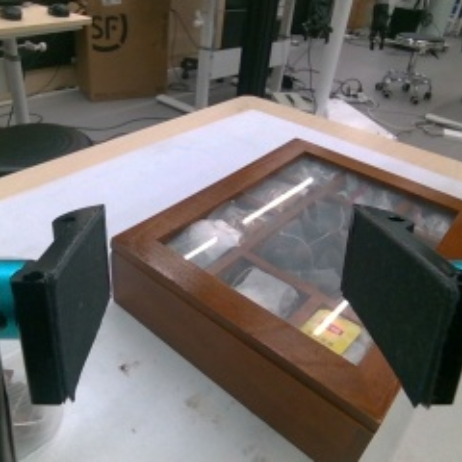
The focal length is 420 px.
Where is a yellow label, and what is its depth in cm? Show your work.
Pixel: (330, 328)
Endpoints: (312, 317), (351, 341)
Span in pixels = sqrt((351 - 312)**2 + (341 - 317)**2) = 46 px
Actual span ~ 2.6 cm
Depth = focal length * actual span / span in pixels = 420 * 2.6 / 46 = 23.7 cm
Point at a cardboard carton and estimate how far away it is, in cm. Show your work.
Pixel: (124, 43)
Endpoints: (77, 50), (166, 50)
Span in pixels = 166 - 77 = 89 px
Actual span ~ 57.2 cm
Depth = focal length * actual span / span in pixels = 420 * 57.2 / 89 = 269.9 cm
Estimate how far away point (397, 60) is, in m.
3.83
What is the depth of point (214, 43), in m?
2.44
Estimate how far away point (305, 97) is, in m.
2.65
